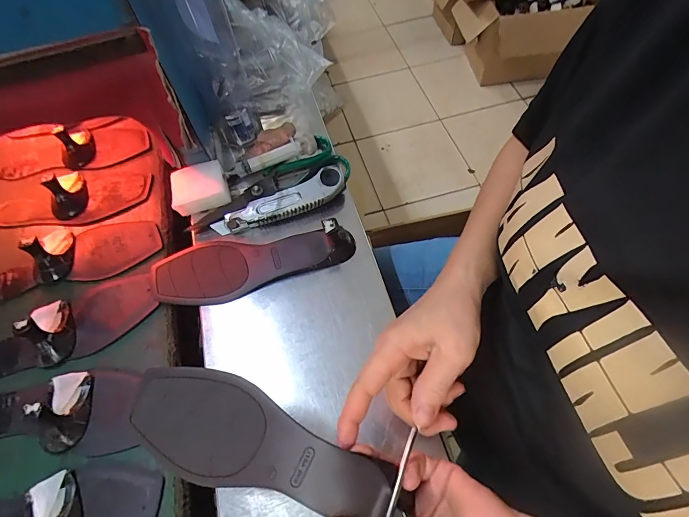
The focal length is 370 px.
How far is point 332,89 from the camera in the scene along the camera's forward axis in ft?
5.847

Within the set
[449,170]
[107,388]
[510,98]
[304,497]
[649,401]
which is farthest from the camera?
[510,98]

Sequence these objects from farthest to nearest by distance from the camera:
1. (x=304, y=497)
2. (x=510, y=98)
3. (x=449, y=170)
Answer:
1. (x=510, y=98)
2. (x=449, y=170)
3. (x=304, y=497)

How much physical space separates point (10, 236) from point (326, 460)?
1.731 ft

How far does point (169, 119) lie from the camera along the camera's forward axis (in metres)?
0.406

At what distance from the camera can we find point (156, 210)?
493mm

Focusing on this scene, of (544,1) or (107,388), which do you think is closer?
(107,388)

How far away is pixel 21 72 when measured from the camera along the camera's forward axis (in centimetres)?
33.2

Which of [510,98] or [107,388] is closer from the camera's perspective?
[107,388]

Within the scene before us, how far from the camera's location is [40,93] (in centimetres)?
34.8

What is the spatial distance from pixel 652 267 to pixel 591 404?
0.251ft

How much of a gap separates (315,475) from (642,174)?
0.259 metres

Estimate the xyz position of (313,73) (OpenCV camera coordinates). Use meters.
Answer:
(-0.045, -0.267, 0.540)

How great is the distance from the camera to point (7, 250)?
0.494 metres

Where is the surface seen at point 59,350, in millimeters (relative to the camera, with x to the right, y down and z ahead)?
(-304, 98, 399)

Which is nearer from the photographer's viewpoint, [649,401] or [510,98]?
[649,401]

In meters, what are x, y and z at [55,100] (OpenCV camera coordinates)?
(-0.274, -0.150, 0.356)

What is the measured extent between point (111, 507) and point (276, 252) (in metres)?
0.273

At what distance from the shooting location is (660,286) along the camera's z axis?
17.5 centimetres

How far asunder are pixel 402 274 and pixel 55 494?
0.424m

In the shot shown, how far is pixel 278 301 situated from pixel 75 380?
21.6cm

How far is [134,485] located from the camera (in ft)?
1.095

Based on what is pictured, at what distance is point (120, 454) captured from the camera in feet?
1.141
